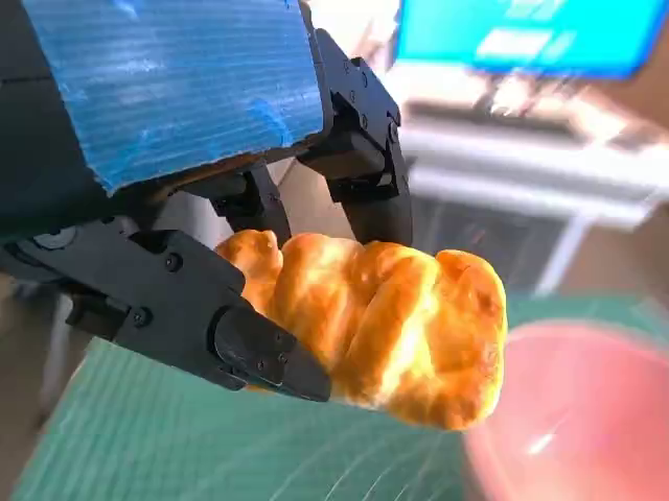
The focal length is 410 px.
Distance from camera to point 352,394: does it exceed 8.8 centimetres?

yes

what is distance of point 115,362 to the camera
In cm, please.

34.4 centimetres

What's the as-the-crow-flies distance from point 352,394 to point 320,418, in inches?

8.8 inches

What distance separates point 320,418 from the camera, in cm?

32.6 centimetres

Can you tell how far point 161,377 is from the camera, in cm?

33.8 centimetres

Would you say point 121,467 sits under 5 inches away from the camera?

no

